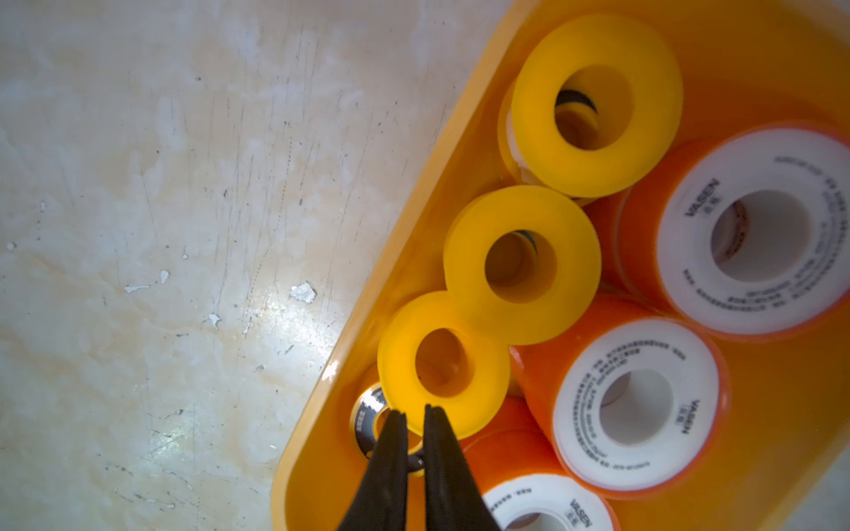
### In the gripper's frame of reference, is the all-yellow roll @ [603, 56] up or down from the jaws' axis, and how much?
up 100 mm

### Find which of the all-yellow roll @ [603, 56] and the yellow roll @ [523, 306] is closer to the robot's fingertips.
the yellow roll

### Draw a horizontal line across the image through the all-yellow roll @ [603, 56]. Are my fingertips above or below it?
below

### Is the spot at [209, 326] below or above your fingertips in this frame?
above

